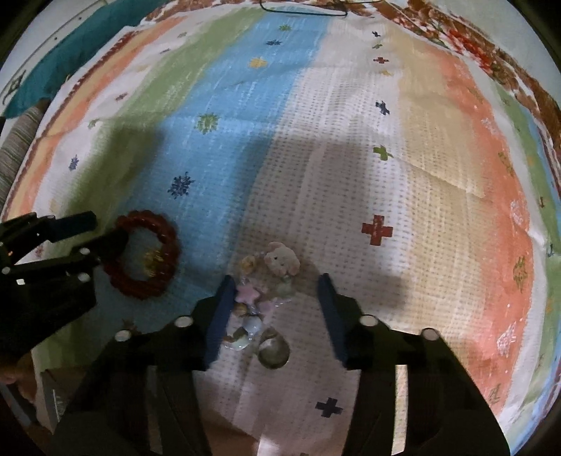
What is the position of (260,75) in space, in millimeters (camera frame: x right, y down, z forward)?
(-20, -158, 180)

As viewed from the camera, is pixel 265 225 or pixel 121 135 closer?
pixel 265 225

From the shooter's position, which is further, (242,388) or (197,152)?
(197,152)

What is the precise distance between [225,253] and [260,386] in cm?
8.5

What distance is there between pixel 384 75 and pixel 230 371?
11.64 inches

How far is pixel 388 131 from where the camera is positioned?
5.83 inches

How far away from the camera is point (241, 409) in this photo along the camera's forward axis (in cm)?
9.9

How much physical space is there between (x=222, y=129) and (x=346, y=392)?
0.21 metres

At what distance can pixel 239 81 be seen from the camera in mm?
179

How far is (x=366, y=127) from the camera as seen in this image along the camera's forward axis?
0.15 metres

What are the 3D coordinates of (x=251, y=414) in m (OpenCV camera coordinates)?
(-0.017, 0.115, 0.097)

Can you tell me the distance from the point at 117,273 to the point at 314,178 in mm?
158

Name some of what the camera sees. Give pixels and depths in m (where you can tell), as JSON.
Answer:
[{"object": "pink star bead", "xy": [247, 293], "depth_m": 0.120}, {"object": "clear round bead", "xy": [273, 351]}]

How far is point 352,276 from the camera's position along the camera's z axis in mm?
119

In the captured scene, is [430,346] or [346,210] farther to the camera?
[346,210]

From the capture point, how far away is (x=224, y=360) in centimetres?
10.9

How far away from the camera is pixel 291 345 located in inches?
4.31

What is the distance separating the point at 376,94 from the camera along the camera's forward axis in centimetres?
15.9
